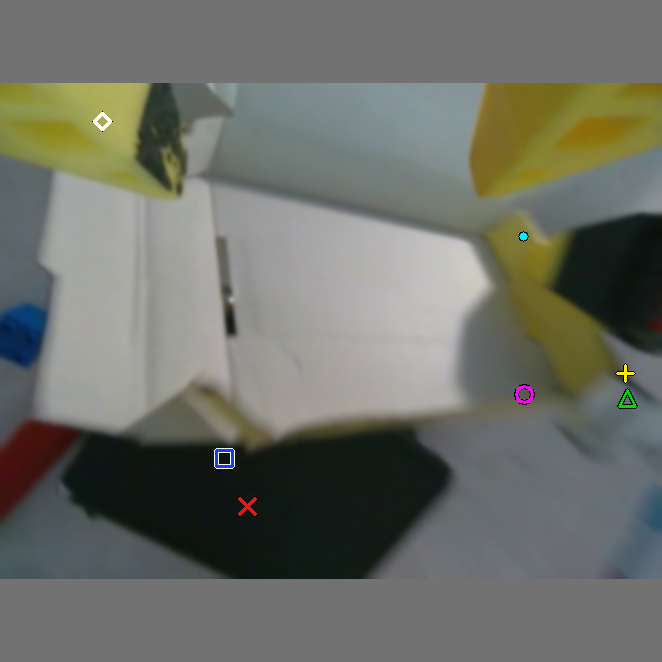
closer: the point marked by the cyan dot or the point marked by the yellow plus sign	point marked by the yellow plus sign
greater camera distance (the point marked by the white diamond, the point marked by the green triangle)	point marked by the green triangle
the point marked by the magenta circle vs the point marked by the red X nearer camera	point marked by the magenta circle
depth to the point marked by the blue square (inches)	13.1
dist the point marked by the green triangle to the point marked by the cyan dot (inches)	5.0
